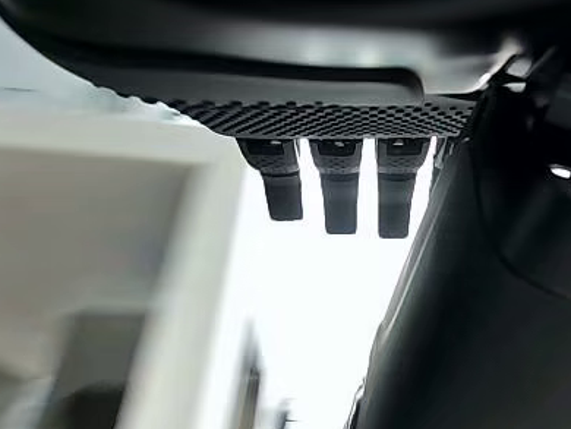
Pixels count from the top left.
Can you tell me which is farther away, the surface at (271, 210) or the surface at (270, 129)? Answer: surface at (271, 210)
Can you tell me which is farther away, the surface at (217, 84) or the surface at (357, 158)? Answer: surface at (357, 158)
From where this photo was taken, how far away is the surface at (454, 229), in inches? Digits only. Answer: 2.0
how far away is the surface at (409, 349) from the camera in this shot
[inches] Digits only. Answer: 2.3
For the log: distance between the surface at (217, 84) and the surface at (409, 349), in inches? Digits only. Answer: 1.8
